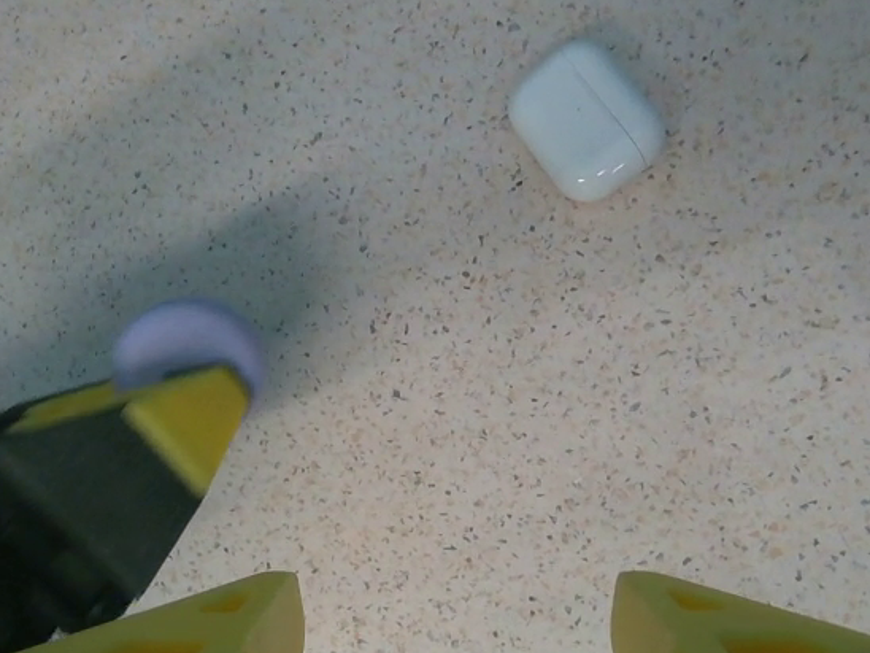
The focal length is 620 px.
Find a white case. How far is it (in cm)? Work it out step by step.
Pixel: (588, 118)
Edges: (539, 65), (631, 178)
Apparent size = √((631 - 539)² + (178 - 65)²) = 146 px
True size ≈ 5.7 cm
Distance from the camera = focal length × true size / apparent size = 620 × 5.7 / 146 = 24.2 cm
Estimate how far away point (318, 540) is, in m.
0.276
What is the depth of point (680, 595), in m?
0.081
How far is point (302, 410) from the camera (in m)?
0.284
